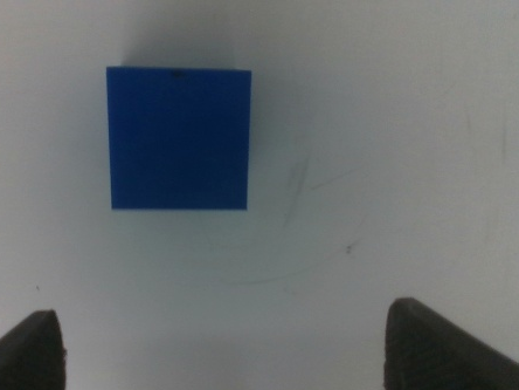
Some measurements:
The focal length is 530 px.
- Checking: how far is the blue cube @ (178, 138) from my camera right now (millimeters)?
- Roughly 198 millimetres.
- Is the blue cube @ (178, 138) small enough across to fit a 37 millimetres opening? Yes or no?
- no
